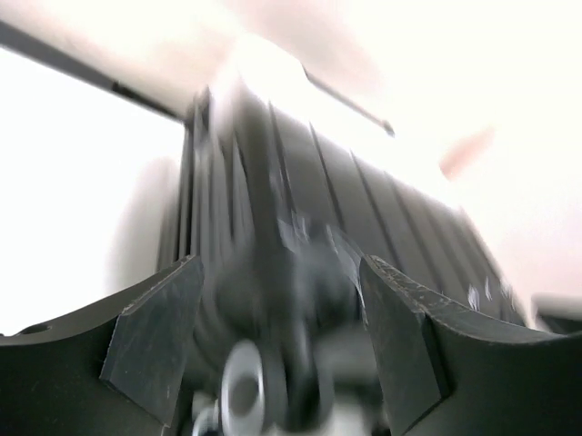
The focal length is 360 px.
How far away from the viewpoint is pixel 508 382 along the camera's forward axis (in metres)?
0.052

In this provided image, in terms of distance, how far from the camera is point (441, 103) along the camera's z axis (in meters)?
0.744

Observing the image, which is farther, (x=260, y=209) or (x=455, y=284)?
(x=455, y=284)

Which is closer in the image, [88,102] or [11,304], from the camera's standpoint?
[11,304]

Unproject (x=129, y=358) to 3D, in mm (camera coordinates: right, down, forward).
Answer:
(-39, 32, 84)

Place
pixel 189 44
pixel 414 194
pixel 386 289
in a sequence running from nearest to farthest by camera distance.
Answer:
pixel 386 289
pixel 414 194
pixel 189 44

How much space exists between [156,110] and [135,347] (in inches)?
23.79

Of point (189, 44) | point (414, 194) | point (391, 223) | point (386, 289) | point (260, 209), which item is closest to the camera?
point (386, 289)

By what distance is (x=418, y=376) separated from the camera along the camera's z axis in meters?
0.082

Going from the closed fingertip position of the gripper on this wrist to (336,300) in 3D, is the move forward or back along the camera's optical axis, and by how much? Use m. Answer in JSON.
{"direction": "forward", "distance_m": 0.095}

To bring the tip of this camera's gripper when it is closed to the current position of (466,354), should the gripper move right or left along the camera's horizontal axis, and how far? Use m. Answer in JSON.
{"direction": "right", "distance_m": 0.035}

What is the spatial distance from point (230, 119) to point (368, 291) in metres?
0.270

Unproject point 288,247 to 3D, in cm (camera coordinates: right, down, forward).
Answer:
(-0.3, 1.6, 24.1)

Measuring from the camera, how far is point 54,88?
1.596 feet

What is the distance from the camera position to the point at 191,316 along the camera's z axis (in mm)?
134

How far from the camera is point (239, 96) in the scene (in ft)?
1.158

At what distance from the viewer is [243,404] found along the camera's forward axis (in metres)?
0.204

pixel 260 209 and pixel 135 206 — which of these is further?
pixel 135 206

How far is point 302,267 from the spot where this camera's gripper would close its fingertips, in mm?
91

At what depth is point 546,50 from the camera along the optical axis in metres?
0.684

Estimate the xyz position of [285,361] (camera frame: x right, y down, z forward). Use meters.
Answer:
(-0.005, 0.081, 0.208)

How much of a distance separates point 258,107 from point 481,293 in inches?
12.48

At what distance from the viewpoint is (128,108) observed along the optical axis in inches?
22.04

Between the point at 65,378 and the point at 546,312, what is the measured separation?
1.719 ft

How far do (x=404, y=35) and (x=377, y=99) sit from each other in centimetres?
12.5

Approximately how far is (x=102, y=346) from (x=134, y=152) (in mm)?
492

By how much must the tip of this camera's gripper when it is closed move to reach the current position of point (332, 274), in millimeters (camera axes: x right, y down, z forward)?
(33, 20, 101)
